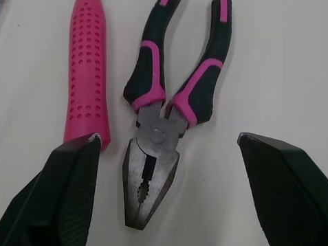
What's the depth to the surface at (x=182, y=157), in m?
0.143 meters
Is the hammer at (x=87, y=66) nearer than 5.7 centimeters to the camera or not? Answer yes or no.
No
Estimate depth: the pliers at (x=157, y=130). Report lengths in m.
0.132 meters
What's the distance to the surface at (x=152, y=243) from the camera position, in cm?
12.8 centimeters
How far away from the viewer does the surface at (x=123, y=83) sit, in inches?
6.1 inches
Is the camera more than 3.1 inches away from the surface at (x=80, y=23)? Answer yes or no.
Yes
